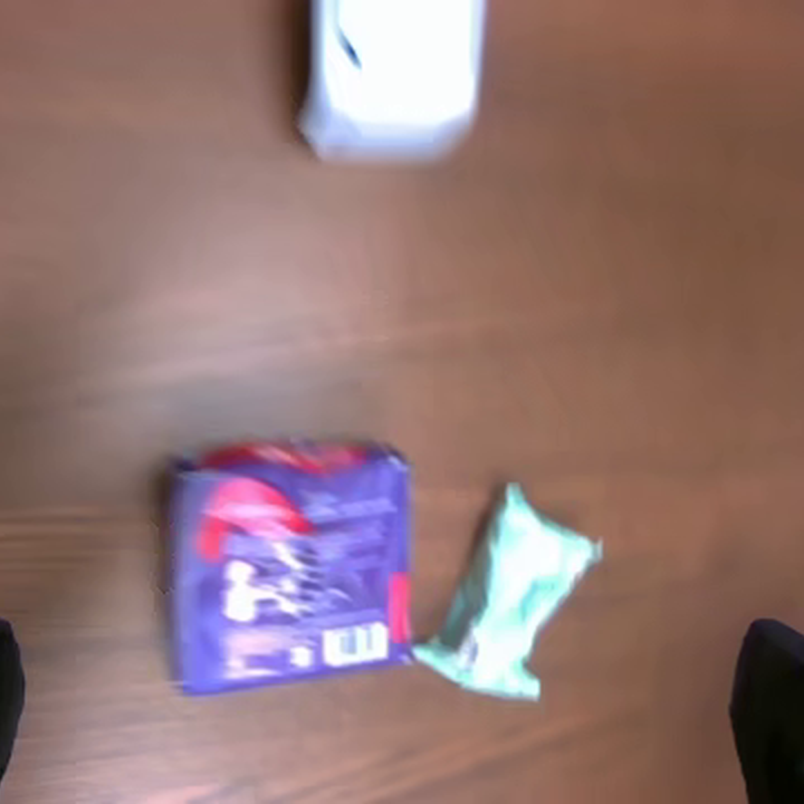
[request] Were the wrist camera rolled upside down about its lens axis, would the pale green pouch show up to the left or right of the purple packet at pixel 289,510?
[reply] left
[request] If a hand at the photo's centre retreats from the pale green pouch, does it go right or left?
[reply] left
